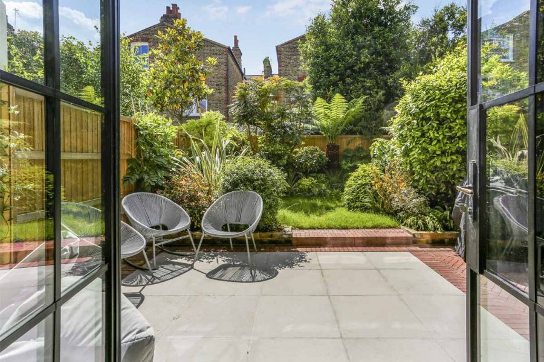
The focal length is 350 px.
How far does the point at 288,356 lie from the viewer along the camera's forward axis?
221 centimetres

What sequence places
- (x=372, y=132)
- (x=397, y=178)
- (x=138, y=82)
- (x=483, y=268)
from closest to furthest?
(x=483, y=268) < (x=397, y=178) < (x=138, y=82) < (x=372, y=132)

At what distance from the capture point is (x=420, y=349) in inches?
89.3

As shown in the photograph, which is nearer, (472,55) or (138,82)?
(472,55)

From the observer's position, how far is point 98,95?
4.00ft

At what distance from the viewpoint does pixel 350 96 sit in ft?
38.2

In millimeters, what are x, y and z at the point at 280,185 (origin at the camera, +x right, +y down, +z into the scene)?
(120, 67, 5160)

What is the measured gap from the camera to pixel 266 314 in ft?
9.31

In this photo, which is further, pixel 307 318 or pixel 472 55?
pixel 307 318

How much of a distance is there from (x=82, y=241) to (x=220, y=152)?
5557mm

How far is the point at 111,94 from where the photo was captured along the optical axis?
1.31 meters

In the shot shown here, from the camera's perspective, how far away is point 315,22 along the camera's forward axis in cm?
1233

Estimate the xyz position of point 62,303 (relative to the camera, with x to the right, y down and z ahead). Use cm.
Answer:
(-61, 36, 102)

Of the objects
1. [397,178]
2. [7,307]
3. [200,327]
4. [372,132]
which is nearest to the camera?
[7,307]

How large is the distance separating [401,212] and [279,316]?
145 inches

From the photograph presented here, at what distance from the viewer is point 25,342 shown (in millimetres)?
884

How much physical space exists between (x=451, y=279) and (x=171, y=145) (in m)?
4.47

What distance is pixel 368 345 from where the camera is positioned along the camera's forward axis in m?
2.33

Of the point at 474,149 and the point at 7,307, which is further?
the point at 474,149

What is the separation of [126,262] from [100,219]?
3.21m

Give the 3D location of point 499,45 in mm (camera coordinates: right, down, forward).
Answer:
(814, -485, 1254)

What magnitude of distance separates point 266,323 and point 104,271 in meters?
1.69

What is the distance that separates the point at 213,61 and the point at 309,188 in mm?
3391
